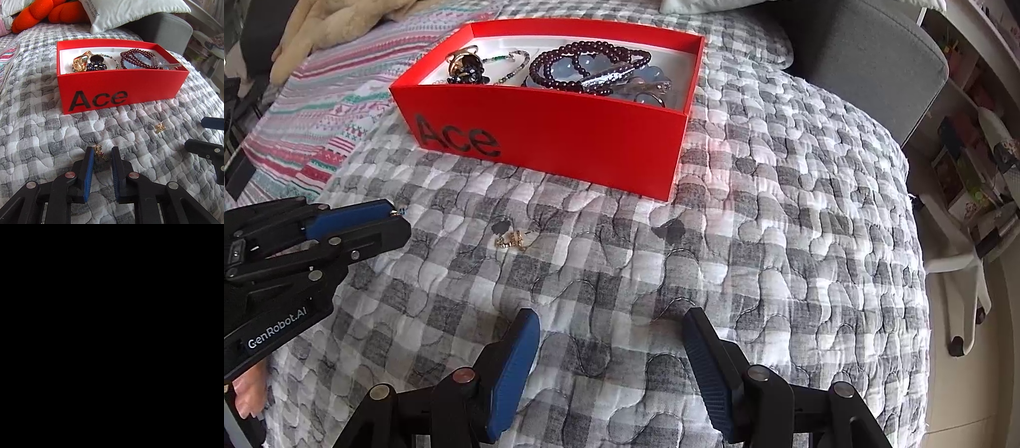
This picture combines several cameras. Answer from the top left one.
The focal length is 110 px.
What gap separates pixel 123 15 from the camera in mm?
338

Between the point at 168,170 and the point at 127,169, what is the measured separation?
0.216 ft

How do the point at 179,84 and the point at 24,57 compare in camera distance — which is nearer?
the point at 179,84

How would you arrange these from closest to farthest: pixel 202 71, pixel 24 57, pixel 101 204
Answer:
pixel 101 204
pixel 24 57
pixel 202 71

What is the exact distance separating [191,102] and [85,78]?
19.4 centimetres

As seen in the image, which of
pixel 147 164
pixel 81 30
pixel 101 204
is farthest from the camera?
pixel 81 30

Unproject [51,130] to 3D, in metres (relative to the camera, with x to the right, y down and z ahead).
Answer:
(-0.066, 0.020, 0.128)

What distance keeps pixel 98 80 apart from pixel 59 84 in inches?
1.51

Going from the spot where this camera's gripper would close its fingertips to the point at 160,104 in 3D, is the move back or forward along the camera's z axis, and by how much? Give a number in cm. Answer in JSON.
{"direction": "forward", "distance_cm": 5.7}

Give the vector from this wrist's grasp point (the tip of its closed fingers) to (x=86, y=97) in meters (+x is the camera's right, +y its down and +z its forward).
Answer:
(-0.020, -0.054, 0.008)

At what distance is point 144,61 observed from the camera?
0.584 feet

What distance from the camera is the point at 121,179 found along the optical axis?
0.073 meters

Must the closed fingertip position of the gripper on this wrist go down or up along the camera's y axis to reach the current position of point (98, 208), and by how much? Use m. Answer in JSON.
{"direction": "down", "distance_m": 0.044}

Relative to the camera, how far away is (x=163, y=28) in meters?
0.343

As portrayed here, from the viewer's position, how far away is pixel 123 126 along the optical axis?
0.150 metres

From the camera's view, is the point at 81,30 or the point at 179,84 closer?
the point at 179,84

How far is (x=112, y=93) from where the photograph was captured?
0.478ft

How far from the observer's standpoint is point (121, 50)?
7.54 inches

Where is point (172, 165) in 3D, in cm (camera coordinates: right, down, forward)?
(7.0, 6.1, 12.5)

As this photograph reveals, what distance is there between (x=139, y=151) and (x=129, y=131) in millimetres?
26

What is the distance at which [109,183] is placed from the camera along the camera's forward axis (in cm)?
10.4

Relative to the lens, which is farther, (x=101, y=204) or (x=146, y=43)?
(x=146, y=43)

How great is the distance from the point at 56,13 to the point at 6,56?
36.1 cm

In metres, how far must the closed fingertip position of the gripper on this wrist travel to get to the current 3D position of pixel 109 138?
0.013

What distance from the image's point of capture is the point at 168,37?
1.232 ft

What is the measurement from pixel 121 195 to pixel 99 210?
0.147 feet

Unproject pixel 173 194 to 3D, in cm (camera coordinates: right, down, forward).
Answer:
(3.6, 4.7, 5.6)
